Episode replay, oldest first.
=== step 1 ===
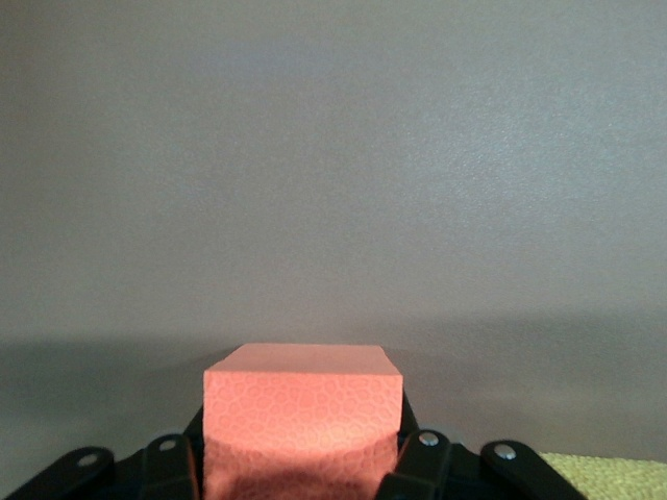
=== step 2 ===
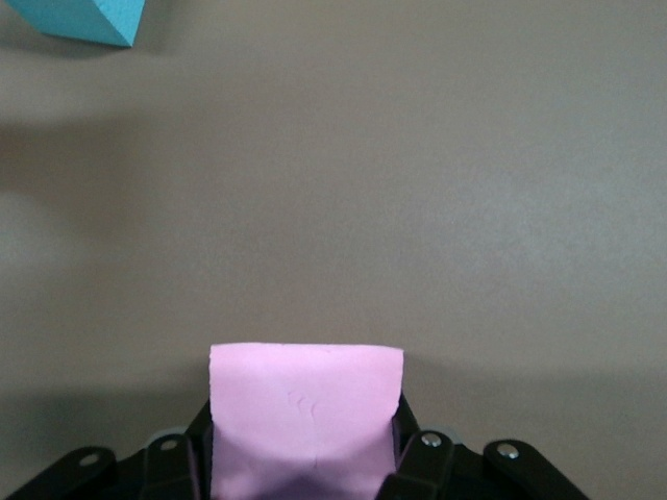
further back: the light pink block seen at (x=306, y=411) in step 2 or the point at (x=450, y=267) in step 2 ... The point at (x=450, y=267) in step 2.
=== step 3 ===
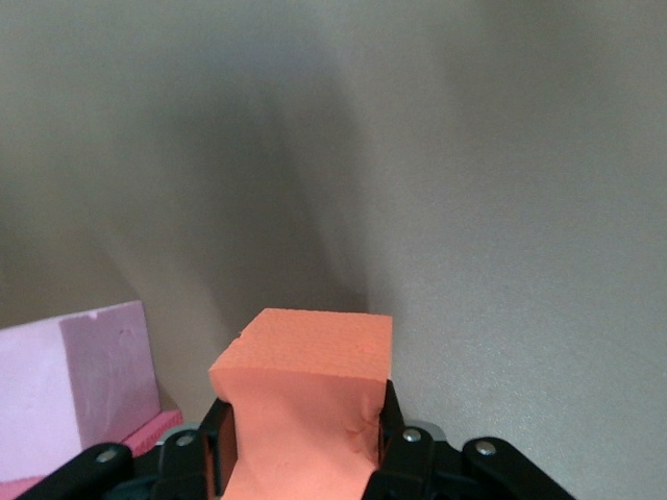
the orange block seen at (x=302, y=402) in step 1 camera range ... 4.6 inches.
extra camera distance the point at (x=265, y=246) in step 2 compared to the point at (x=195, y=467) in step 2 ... 4.8 inches.
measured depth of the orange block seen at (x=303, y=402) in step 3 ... 5.1 inches.
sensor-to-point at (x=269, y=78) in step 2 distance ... 9.6 inches.
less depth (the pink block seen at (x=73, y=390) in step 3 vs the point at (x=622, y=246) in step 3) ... The pink block seen at (x=73, y=390) in step 3.
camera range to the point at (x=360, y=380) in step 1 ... 4.7 inches.
